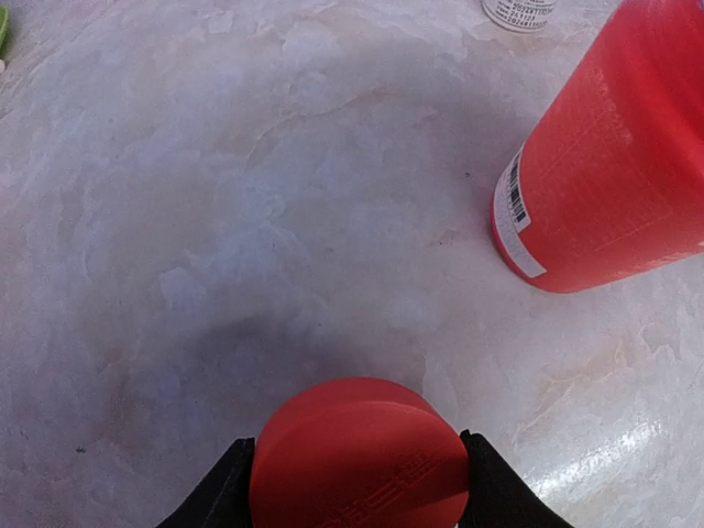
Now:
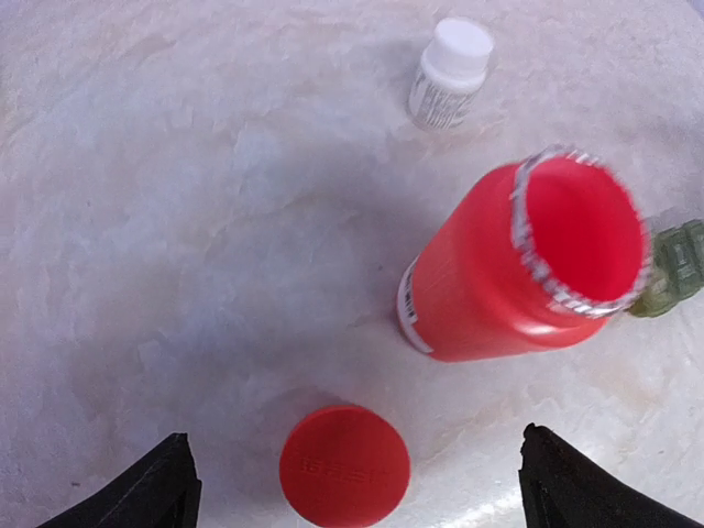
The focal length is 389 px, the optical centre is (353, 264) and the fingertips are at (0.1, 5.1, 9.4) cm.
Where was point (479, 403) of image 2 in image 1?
[589, 348]
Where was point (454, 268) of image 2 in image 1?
[611, 104]
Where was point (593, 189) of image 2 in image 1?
out of view
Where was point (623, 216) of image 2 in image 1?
out of view
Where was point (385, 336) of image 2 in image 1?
[478, 256]
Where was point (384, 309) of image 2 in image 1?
[476, 223]
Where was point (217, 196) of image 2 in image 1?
[262, 96]
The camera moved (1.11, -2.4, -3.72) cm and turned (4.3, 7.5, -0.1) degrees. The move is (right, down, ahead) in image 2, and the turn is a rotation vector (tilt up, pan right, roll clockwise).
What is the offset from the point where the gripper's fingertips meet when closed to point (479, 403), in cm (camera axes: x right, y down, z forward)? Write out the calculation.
In image 1: (589, 348)
Lens distortion: too large to triangulate
Estimated depth: about 16.3 cm
Right of the camera: about 5.7 cm
Down from the camera: about 6.3 cm
From the fingertips = (right, down, depth) - fingertips = (5.7, 6.3, 16.3) - (0.1, 5.1, 9.4) = (5.6, 1.2, 6.9) cm
Between the fingers? no
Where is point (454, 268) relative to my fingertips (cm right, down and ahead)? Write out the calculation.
In image 1: (611, 104)
Lens distortion: too large to triangulate
Estimated depth: about 9.7 cm
Right of the camera = (x - centre x) * depth / focal length = (454 - 353) * 9.7 / 389 = 2.5 cm
Down from the camera = (y - centre y) * depth / focal length = (268 - 264) * 9.7 / 389 = 0.1 cm
From the fingertips = (right, down, depth) - fingertips = (2.5, 0.1, 9.7) - (0.1, 5.1, 9.4) = (2.4, -5.0, 0.3) cm
Between the fingers? no
